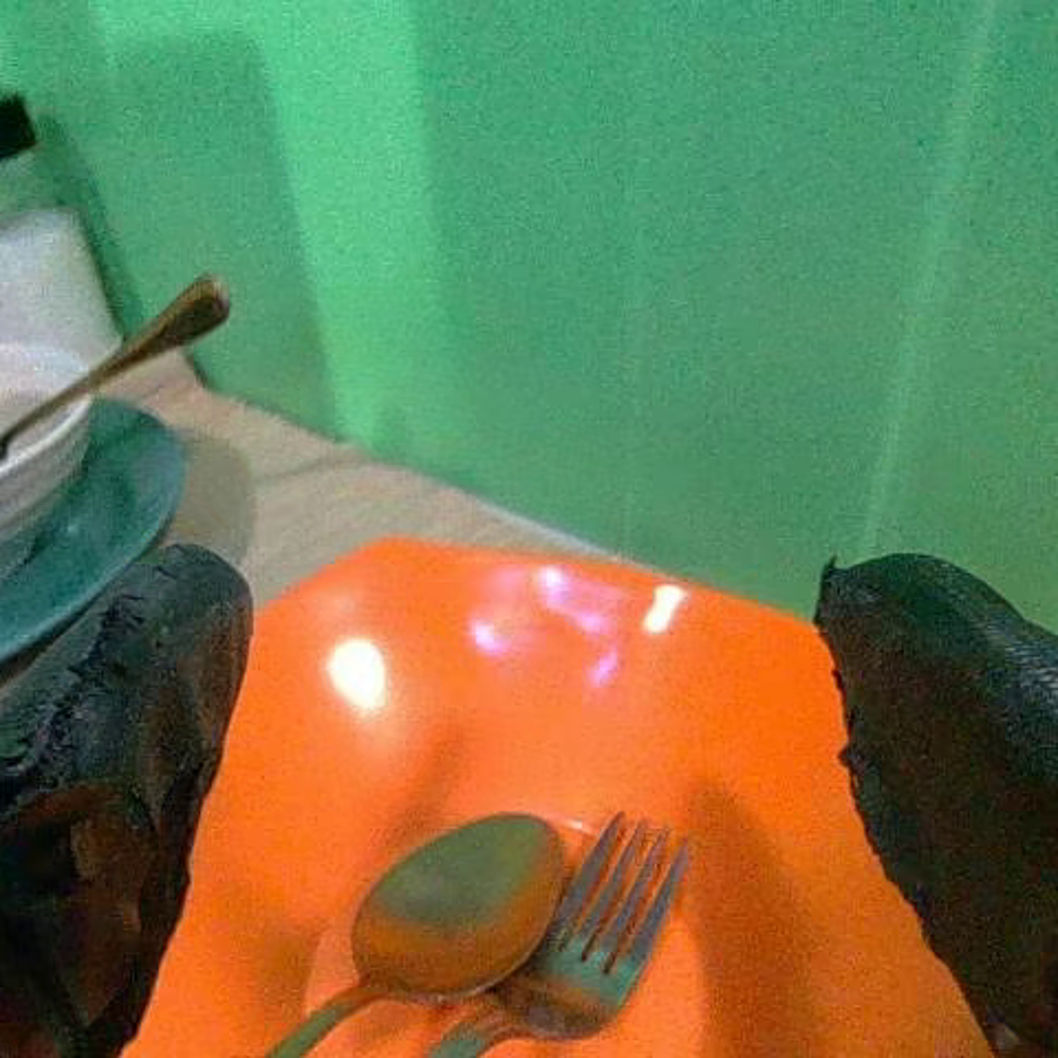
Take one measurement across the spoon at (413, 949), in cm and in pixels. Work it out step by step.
Actual size ≈ 2.9 cm
Edges: (379, 881), (439, 999)
Size in the image = sqrt((439 - 379)^2 + (999 - 881)^2) = 132 px
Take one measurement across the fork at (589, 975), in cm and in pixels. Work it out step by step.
Actual size ≈ 2.1 cm
Edges: (543, 939), (625, 1003)
Size in the image = sqrt((625 - 543)^2 + (1003 - 939)^2) = 104 px
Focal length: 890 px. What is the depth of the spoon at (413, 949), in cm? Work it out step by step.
Depth = focal length * actual size / size in the image = 890 * 2.9 / 132 = 19.6 cm
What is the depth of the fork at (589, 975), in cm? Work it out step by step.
Depth = focal length * actual size / size in the image = 890 * 2.1 / 104 = 18.0 cm
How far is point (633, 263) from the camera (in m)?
0.246
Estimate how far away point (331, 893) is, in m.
0.204
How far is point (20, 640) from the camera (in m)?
0.302
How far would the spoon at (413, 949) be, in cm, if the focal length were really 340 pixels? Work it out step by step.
Depth = focal length * actual size / size in the image = 340 * 2.9 / 132 = 7.5 cm
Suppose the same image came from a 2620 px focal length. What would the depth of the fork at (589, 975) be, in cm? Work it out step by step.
Depth = focal length * actual size / size in the image = 2620 * 2.1 / 104 = 52.9 cm
